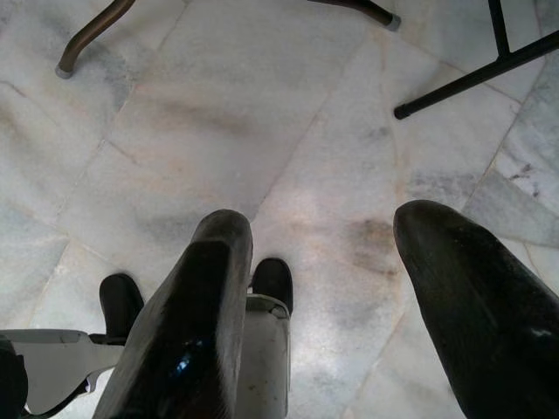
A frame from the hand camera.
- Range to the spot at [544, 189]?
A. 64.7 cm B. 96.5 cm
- A
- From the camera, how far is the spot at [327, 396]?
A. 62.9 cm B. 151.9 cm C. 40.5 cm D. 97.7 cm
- A
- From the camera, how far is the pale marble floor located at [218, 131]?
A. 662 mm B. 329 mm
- A
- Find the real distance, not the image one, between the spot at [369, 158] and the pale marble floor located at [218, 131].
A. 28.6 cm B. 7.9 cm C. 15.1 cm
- A
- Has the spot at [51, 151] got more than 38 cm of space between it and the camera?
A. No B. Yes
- B
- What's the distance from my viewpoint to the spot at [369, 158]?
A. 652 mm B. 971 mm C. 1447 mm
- A
